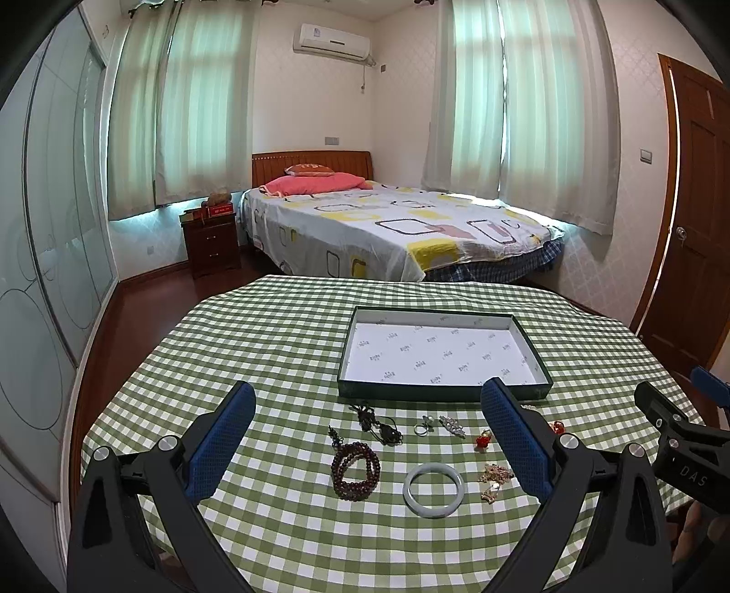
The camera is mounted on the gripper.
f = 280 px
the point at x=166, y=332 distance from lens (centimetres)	134.1
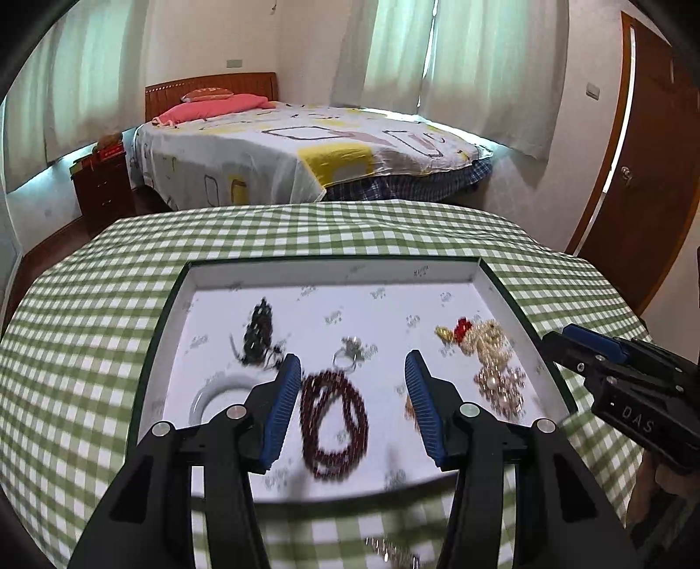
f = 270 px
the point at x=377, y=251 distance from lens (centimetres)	33.8
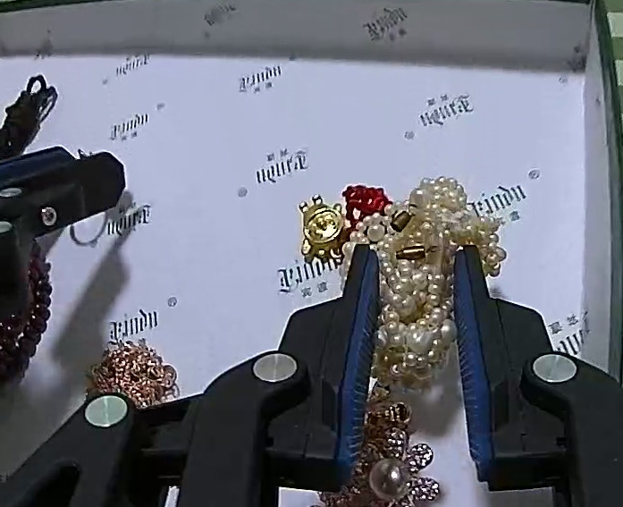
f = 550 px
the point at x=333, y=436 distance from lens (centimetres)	7.3
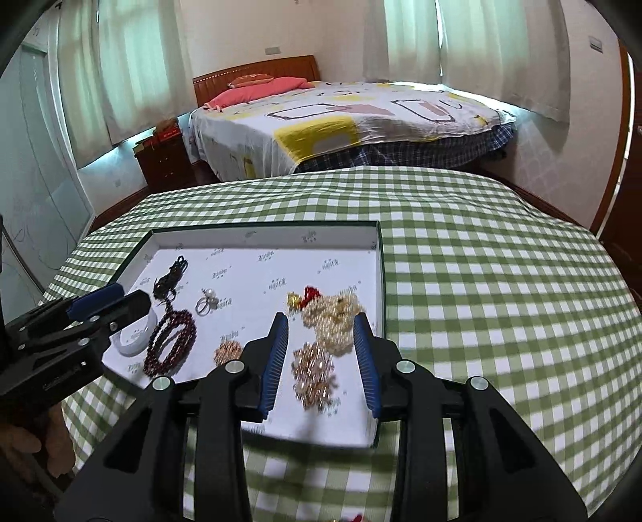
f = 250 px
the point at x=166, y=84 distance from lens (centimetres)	151.5
